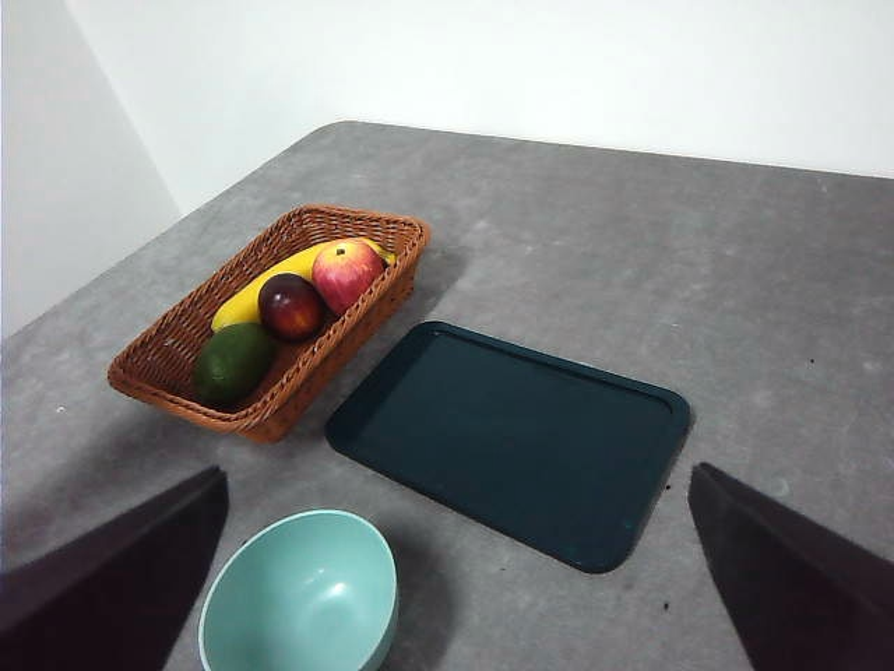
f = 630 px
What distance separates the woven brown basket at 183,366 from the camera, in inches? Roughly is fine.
24 in
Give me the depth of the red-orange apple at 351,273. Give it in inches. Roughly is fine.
23 in
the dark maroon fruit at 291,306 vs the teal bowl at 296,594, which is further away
the dark maroon fruit
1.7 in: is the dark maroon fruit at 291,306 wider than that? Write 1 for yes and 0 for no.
1
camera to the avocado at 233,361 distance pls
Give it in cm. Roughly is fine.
56 cm
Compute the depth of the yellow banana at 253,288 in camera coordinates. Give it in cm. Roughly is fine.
63 cm
